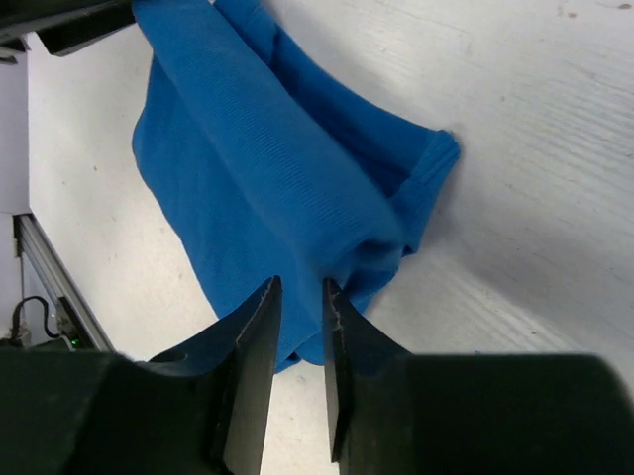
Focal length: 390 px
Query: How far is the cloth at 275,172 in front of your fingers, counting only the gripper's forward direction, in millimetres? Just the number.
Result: 49
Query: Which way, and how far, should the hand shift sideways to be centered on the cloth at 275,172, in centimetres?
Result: left: 1.2
